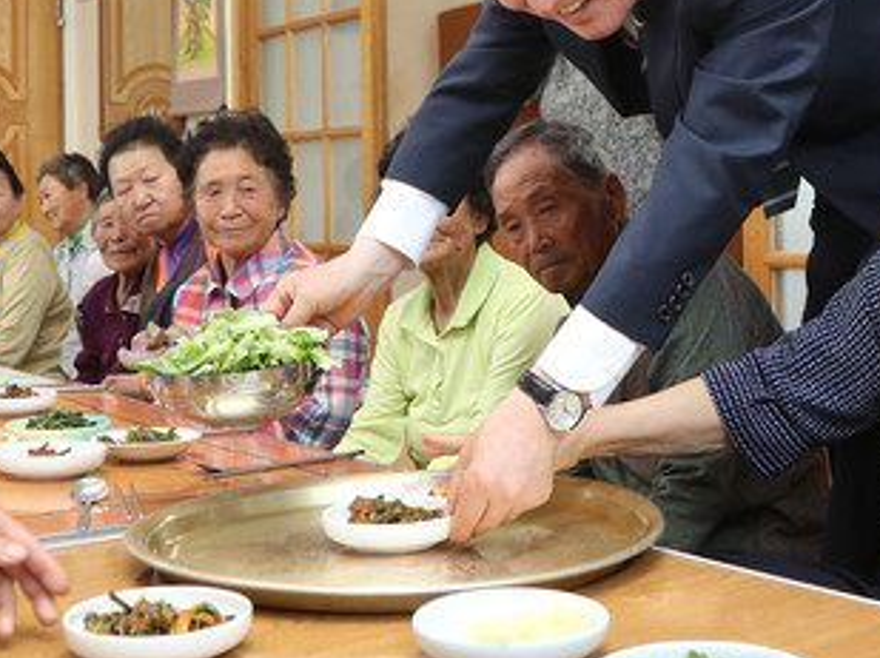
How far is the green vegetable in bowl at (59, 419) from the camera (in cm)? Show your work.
Edge pixels: (23, 421), (95, 421)
Real size ≈ 10.3 cm
Apparent size = 95 - 23 = 72 px
Focal length ≈ 1430 px
Distance from the camera = focal length × real size / apparent size = 1430 × 10.3 / 72 = 204.6 cm
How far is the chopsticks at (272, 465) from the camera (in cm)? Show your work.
Edge pixels: (202, 472), (359, 456)
Real size ≈ 19.5 cm
Apparent size = √((359 - 202)² + (472 - 456)²) = 158 px
Distance from the camera = focal length × real size / apparent size = 1430 × 19.5 / 158 = 176.5 cm
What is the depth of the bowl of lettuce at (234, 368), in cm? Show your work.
Edge pixels: (135, 364), (332, 364)
Real size ≈ 21.5 cm
Apparent size = 332 - 135 = 197 px
Distance from the camera = focal length × real size / apparent size = 1430 × 21.5 / 197 = 156.1 cm
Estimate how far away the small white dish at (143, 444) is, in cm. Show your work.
Edge pixels: (97, 439), (202, 437)
Real size ≈ 13.5 cm
Apparent size = √((202 - 97)² + (439 - 437)²) = 105 px
Distance from the camera = focal length × real size / apparent size = 1430 × 13.5 / 105 = 183.9 cm
